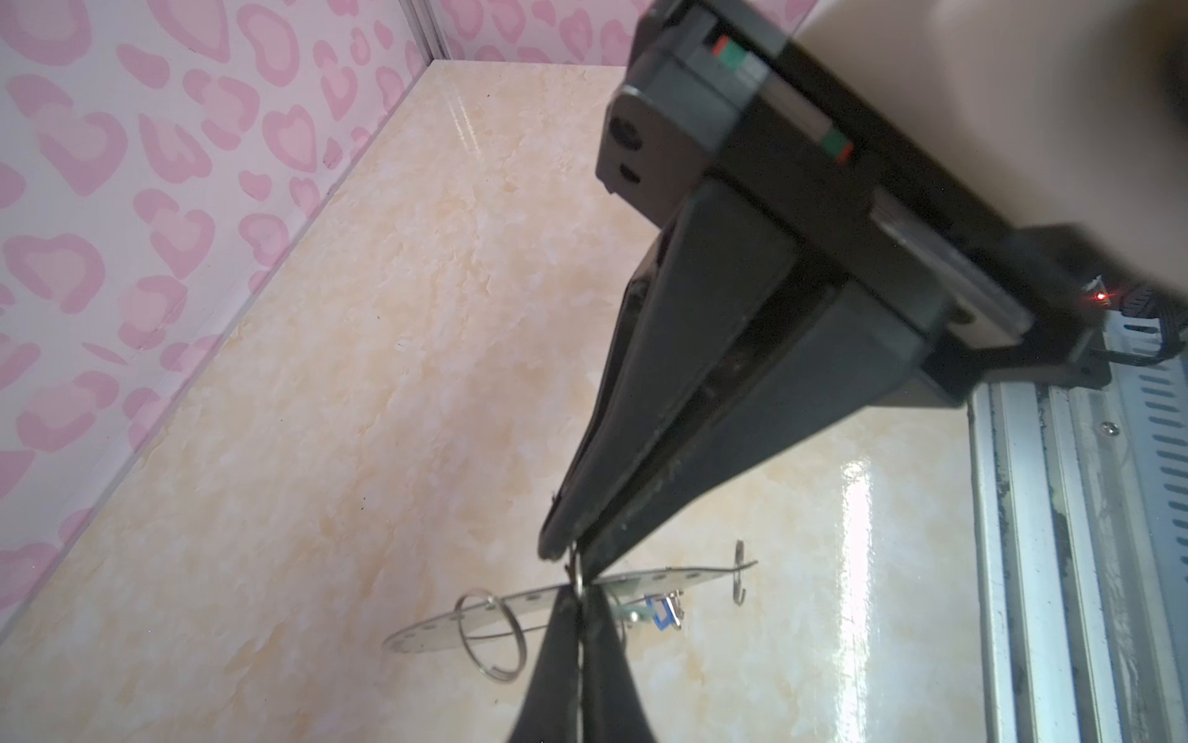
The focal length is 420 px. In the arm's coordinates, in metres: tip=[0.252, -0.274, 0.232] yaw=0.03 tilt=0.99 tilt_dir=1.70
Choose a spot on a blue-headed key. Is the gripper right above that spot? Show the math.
Blue-headed key: pixel (663, 611)
Spot straight below the gripper: (630, 614)
Offset right in the image ≈ 0.023 m
Offset up in the image ≈ 0.001 m
Image right, in the arm's axes = (cos(yaw), sin(yaw)) = (cos(0.03), sin(0.03)) = (1.000, 0.030)
Image up, in the arm's axes = (-sin(yaw), cos(yaw)) = (-0.030, 1.000)
Move = offset right × image right + offset up × image up = 0.023 × (1.000, 0.030) + 0.001 × (-0.030, 1.000) = (0.023, 0.002) m
Goal = tip + move = (0.252, -0.274) + (0.023, 0.002) = (0.275, -0.272) m
Length of the move = √(0.023² + 0.002²) = 0.023 m
Lined up (within 0.02 m)? 0.023 ≥ 0.02, so no
